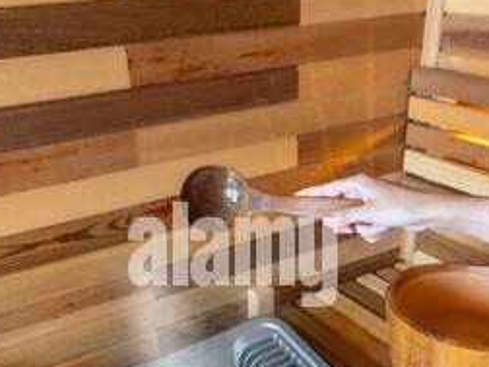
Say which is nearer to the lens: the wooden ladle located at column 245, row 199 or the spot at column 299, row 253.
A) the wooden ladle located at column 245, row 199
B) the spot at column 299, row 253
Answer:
A)
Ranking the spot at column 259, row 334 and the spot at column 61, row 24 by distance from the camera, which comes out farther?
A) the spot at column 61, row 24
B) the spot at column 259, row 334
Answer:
B)
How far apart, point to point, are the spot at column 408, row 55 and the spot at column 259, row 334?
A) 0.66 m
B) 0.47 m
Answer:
A)
